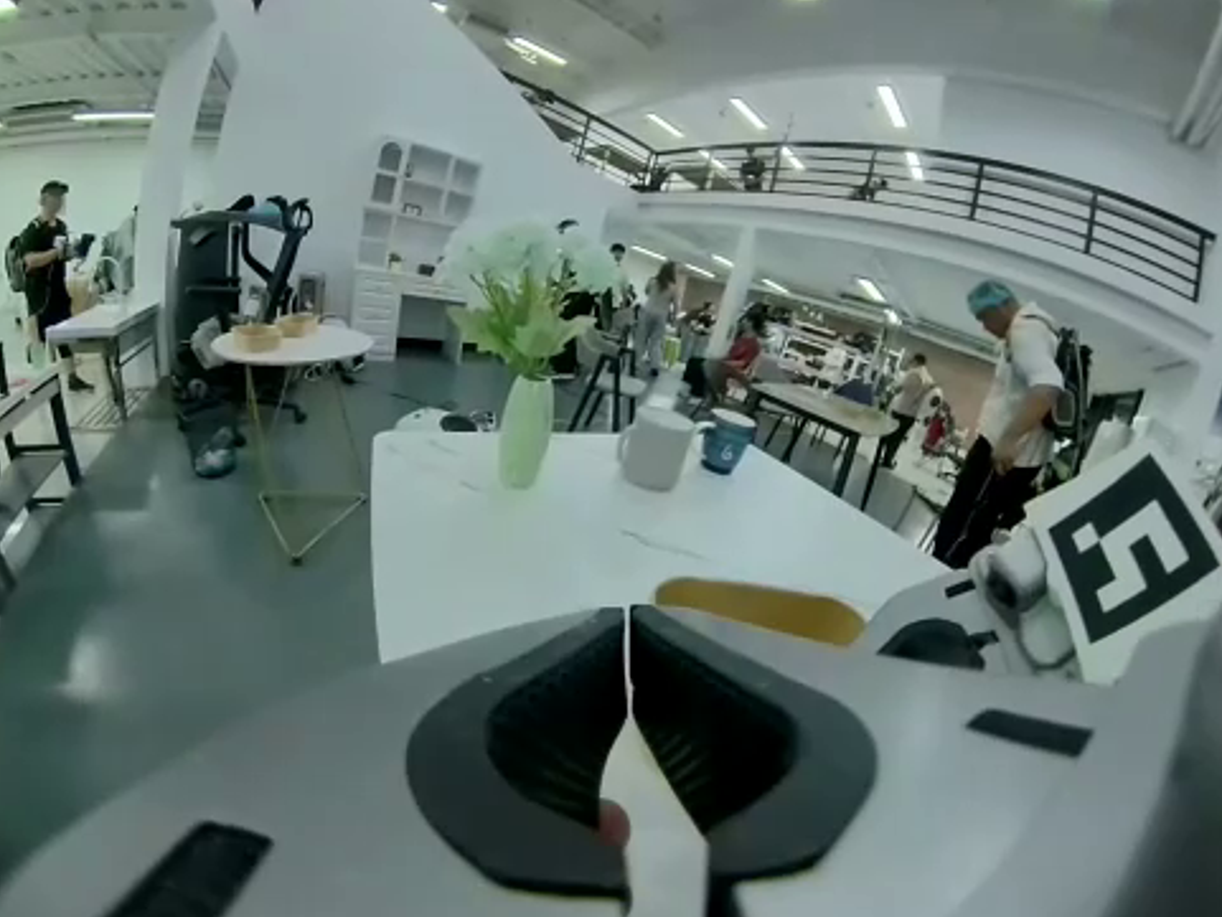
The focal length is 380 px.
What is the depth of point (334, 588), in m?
0.960
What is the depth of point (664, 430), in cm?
48.0
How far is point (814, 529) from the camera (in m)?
0.506
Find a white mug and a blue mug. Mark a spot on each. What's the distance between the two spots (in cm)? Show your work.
White mug: at (656, 445), depth ≈ 48.7 cm
Blue mug: at (727, 438), depth ≈ 58.3 cm
Difference across the image ≈ 12.0 cm
Depth difference = 58.3 - 48.7 = 9.6 cm
Straight-line distance = √(difference across the image² + depth difference²) = √(12.0² + 9.6²) = 15.4 cm
